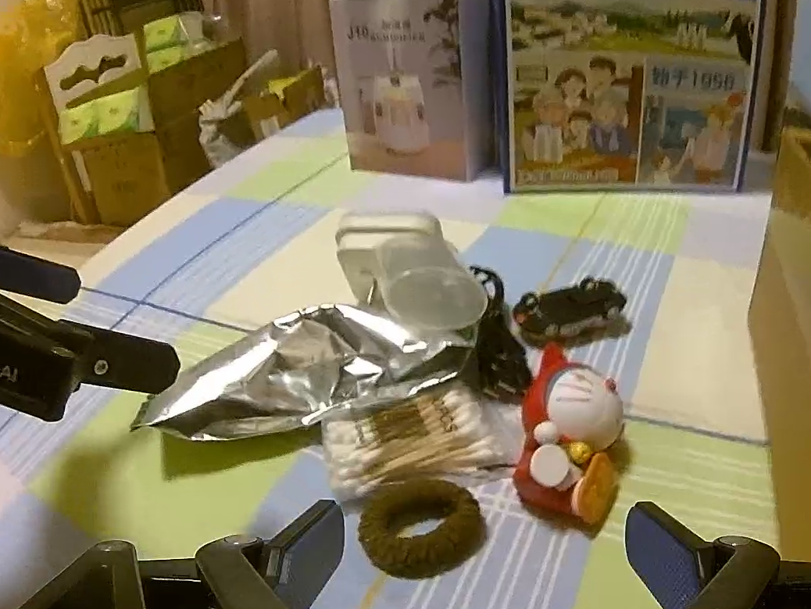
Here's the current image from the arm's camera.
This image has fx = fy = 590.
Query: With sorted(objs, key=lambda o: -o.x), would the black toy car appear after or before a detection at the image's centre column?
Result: Before.
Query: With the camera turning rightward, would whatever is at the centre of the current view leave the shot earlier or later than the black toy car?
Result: Earlier.
